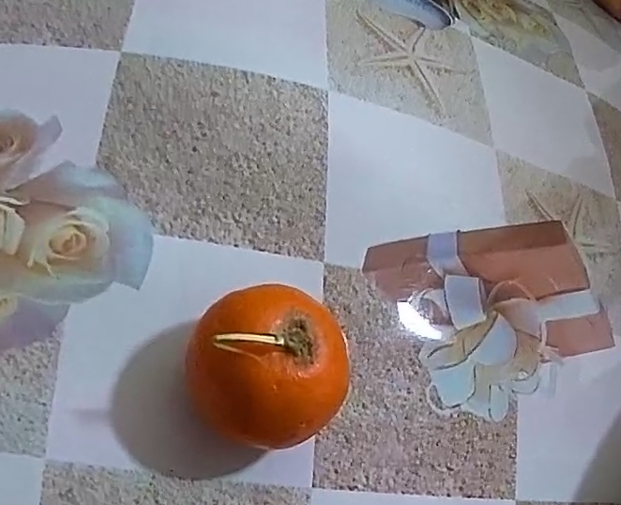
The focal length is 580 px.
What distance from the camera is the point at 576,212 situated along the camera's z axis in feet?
0.682

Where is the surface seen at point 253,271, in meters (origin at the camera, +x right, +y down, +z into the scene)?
(-0.015, 0.005, 0.151)

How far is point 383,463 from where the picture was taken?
14.2 centimetres

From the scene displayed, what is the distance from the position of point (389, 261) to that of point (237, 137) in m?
0.056

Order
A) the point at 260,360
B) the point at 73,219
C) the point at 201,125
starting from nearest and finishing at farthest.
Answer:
the point at 260,360, the point at 73,219, the point at 201,125

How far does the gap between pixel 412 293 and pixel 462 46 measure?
0.391 ft

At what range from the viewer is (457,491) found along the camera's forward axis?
5.77 inches

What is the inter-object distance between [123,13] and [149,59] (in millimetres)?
23

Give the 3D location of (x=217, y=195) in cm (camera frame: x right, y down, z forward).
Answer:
(-2.5, -1.6, 15.7)

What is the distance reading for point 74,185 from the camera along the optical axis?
0.145 metres

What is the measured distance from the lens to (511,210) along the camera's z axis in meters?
0.193

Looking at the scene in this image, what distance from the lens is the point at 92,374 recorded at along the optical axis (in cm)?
12.7

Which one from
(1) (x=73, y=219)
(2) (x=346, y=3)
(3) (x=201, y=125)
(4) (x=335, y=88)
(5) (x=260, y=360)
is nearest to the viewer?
(5) (x=260, y=360)

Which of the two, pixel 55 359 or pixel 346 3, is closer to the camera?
pixel 55 359

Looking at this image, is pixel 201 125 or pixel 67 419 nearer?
pixel 67 419

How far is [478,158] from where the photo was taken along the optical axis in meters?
0.197

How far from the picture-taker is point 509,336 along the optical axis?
0.172m

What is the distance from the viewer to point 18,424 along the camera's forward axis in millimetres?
116

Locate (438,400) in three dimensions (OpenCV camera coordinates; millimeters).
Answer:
(37, 40, 155)

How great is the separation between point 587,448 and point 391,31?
163 mm

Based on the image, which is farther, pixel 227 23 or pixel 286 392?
pixel 227 23

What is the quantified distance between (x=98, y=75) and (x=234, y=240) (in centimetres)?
6.7

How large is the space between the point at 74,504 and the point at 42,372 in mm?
32
